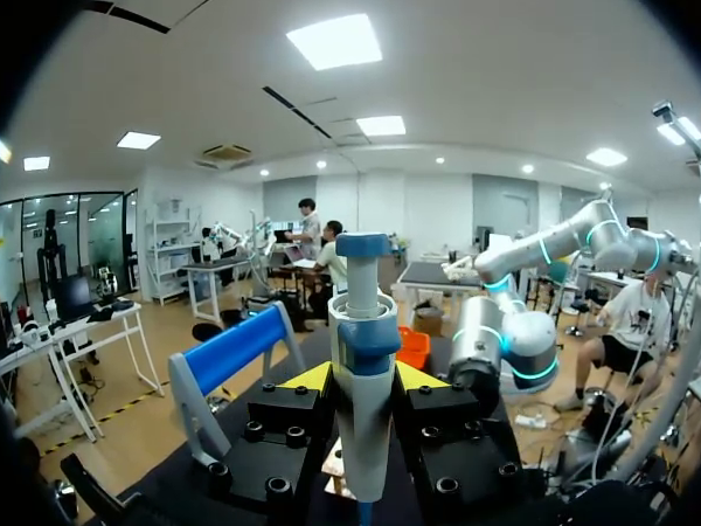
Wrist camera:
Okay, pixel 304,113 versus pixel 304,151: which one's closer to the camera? Pixel 304,113
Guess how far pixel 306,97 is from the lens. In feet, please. 7.4 feet
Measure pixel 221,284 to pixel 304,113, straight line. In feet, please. 10.9 feet
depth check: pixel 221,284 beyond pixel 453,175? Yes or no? No
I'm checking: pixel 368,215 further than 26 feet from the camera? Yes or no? No
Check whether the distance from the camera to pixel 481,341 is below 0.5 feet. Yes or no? No
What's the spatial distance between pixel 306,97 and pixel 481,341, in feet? 9.2 feet
